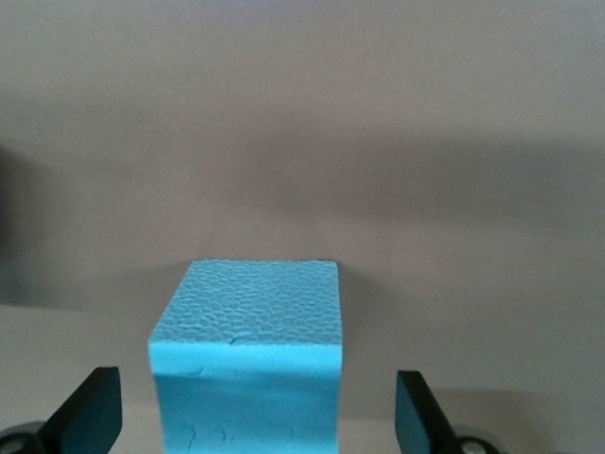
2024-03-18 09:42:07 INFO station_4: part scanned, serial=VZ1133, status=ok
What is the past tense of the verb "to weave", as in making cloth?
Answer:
Wove
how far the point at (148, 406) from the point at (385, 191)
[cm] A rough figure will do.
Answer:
15 centimetres
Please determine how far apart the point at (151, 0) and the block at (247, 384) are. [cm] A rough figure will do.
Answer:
13 centimetres
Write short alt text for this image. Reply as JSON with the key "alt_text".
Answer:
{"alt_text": "A blue textured block on a plain grey surface between two dark gripper fingers"}
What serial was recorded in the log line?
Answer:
VZ1133
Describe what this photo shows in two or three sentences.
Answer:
A bright blue block with a textured top sits on a plain greyish surface. Two dark gripper fingers reach in from the bottom of the view, one on either side of the block. Soft shadows fall across the surface.
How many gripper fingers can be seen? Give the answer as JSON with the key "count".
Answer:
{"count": 2}
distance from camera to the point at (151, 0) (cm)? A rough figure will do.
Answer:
16 centimetres
